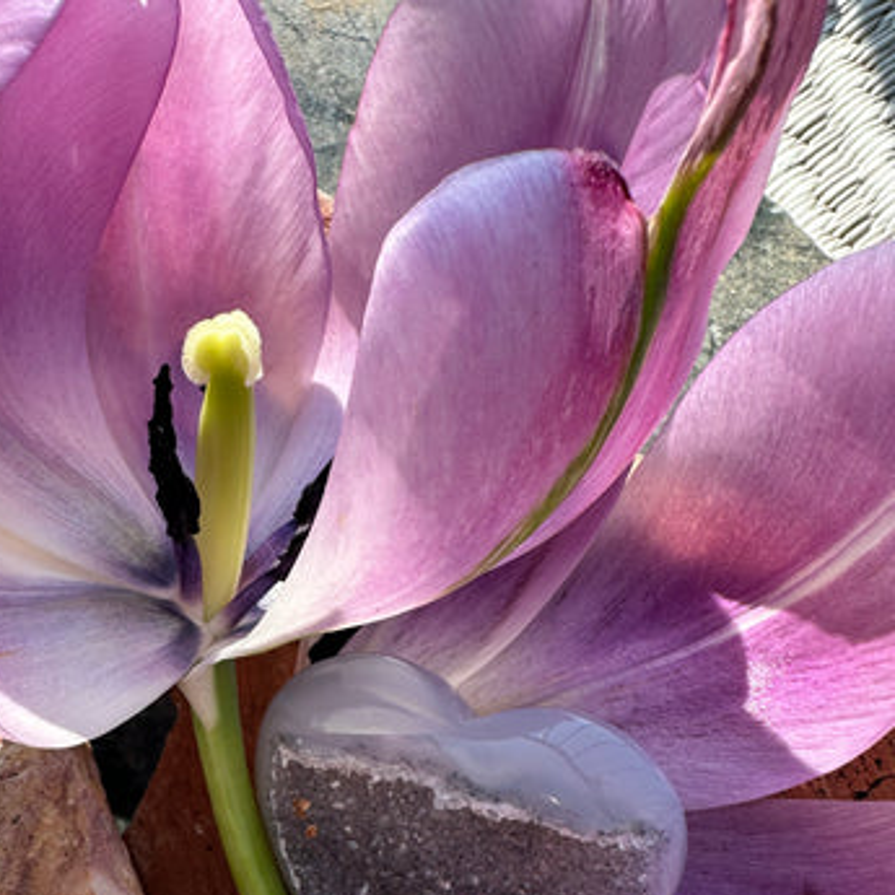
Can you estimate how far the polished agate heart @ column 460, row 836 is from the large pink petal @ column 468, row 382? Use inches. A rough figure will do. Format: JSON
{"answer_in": 2}

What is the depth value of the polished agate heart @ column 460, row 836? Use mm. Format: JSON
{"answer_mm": 265}

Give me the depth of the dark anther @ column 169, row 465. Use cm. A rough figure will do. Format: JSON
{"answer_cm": 28}

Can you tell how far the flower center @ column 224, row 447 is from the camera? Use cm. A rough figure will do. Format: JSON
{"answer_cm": 27}

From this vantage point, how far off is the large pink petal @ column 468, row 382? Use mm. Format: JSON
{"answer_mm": 234}

